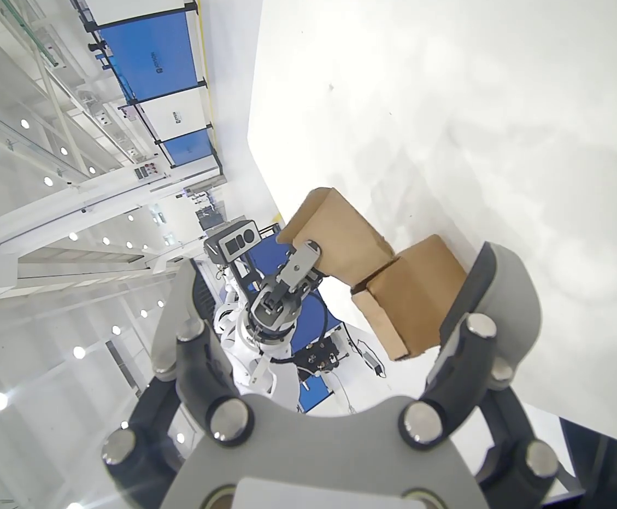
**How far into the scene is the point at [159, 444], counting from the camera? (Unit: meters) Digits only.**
0.072

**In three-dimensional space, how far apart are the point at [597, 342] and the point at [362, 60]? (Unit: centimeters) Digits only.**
31.3

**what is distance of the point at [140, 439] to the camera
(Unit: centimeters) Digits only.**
6.7

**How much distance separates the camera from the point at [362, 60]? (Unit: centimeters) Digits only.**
25.3

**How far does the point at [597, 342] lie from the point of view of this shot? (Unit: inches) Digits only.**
6.7

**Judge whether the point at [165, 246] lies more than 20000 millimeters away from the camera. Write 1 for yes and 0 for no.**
0

